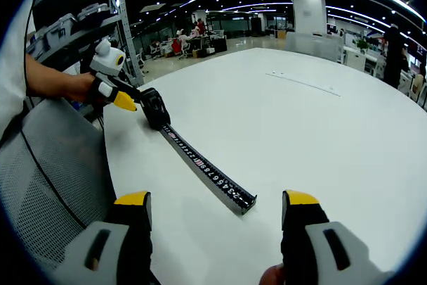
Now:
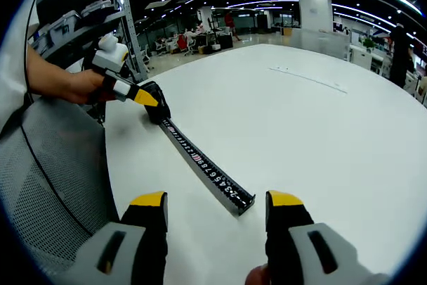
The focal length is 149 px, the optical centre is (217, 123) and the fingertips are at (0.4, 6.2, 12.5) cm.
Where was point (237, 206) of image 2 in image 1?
[240, 206]
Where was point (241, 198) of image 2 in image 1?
[243, 199]
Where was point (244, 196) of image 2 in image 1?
[246, 197]
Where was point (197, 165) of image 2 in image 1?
[200, 170]
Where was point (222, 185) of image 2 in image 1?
[225, 187]
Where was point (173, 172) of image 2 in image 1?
[176, 176]
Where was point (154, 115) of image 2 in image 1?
[154, 121]
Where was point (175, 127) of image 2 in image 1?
[176, 132]
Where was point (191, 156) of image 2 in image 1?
[193, 161]
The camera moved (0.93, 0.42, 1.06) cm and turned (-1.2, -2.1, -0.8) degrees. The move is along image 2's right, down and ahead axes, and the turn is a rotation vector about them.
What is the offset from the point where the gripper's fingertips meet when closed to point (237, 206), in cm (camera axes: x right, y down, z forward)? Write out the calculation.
In image 1: (240, 206)
Lens distortion: too large to triangulate
Depth by eye ≈ 14.1 cm
Right of the camera ≈ 2.1 cm
Down from the camera ≈ 8.9 cm
Offset = (right, down, depth) - fingertips = (2.1, 8.9, 14.1) - (0.4, 6.2, 12.5) = (1.7, 2.7, 1.6) cm
Would the fingertips close on that exact spot? no
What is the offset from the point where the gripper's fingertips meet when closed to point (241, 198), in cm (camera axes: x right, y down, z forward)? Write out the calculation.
In image 1: (243, 199)
Lens distortion: too large to triangulate
Depth by eye ≈ 14.8 cm
Right of the camera ≈ 2.6 cm
Down from the camera ≈ 8.2 cm
Offset = (right, down, depth) - fingertips = (2.6, 8.2, 14.8) - (0.4, 6.2, 12.5) = (2.2, 2.0, 2.3) cm
Would the fingertips close on that exact spot? no
